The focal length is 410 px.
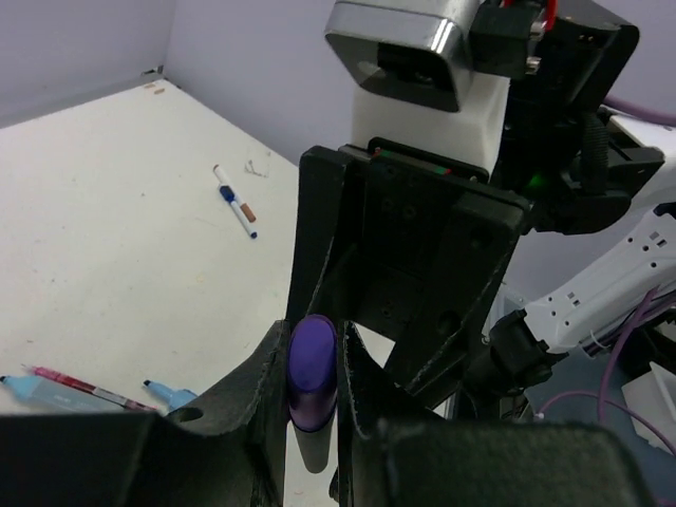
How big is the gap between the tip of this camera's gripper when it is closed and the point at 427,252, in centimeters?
5.1

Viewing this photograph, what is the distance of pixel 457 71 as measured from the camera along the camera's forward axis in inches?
4.65

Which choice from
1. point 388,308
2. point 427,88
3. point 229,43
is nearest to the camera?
point 427,88

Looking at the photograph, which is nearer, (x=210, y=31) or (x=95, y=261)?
(x=95, y=261)

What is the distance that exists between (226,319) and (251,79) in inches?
20.03

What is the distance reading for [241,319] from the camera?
0.508 metres

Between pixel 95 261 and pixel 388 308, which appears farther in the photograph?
pixel 95 261

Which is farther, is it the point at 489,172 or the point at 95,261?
the point at 95,261

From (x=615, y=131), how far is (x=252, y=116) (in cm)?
69.5

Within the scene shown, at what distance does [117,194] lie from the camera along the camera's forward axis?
545 millimetres

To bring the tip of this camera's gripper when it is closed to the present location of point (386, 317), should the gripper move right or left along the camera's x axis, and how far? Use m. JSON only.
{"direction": "right", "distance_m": 0.028}

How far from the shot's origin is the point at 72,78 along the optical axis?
642mm

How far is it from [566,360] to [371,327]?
2.348 ft

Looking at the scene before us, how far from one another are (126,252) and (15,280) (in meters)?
0.111

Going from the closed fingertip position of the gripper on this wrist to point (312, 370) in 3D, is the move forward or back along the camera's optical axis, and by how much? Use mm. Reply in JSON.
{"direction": "back", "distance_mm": 32}

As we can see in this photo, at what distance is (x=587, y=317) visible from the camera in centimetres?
45.8

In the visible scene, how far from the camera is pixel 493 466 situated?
0.103ft

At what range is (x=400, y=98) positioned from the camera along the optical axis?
0.472 feet

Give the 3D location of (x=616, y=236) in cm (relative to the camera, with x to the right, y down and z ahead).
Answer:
(48.7, -3.7, 73.0)

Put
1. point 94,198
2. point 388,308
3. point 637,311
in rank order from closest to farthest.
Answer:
point 388,308
point 637,311
point 94,198

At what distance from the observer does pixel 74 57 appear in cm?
62.4

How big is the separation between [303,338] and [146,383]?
0.347 m

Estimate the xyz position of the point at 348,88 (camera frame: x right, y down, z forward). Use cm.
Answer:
(0.6, -30.3, 73.9)

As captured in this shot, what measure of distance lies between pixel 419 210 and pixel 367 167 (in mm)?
26

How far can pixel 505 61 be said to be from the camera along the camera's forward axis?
120 millimetres

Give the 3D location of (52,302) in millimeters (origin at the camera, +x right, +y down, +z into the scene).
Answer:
(-298, 47, 415)

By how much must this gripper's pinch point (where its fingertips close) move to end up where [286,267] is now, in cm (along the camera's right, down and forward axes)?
(-7.6, -0.8, 45.5)
